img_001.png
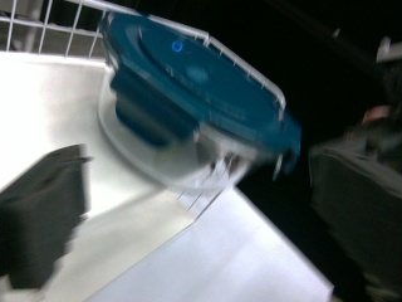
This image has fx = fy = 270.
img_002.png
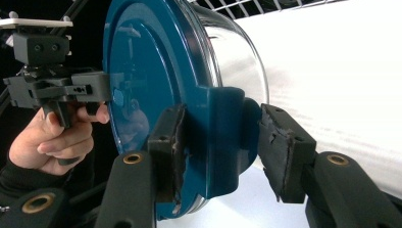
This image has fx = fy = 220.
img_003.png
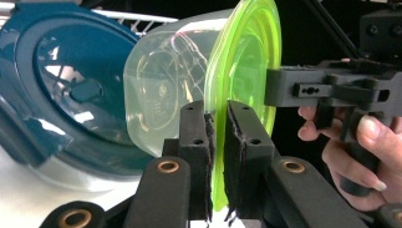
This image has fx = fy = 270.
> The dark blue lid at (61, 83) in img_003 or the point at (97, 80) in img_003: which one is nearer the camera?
dark blue lid at (61, 83) in img_003
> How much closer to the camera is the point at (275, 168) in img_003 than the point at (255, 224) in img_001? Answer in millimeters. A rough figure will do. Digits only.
492
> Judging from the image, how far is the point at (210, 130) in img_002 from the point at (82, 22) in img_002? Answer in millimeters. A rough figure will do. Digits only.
1161
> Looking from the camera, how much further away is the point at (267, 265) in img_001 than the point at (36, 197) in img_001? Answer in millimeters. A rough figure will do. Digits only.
433
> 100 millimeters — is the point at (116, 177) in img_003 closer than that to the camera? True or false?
false
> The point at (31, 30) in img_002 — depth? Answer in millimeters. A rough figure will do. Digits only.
229
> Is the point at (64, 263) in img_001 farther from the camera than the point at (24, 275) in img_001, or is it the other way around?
point at (64, 263) in img_001
